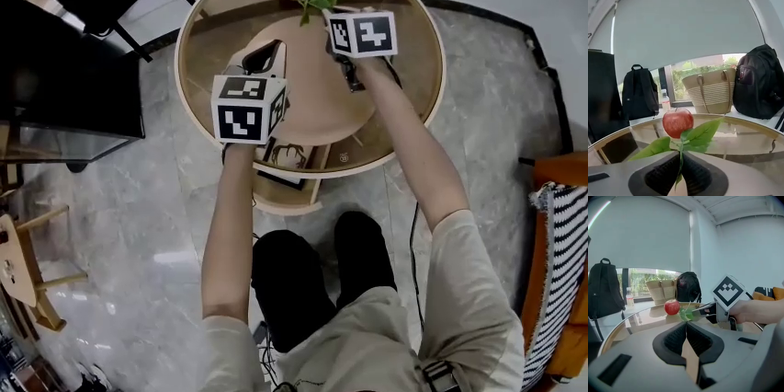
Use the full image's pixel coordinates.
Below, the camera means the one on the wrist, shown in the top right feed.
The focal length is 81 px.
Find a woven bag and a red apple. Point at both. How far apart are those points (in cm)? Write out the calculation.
Woven bag: at (708, 93), depth ≈ 47.4 cm
Red apple: at (678, 122), depth ≈ 18.6 cm
Offset across the image ≈ 21.8 cm
Depth offset = 47.4 - 18.6 = 28.8 cm
Distance = √(offset across the image² + depth offset²) = √(21.8² + 28.8²) = 36.1 cm
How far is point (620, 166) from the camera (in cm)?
5.2
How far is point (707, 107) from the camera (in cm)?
50.4
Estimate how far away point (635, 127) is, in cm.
32.6
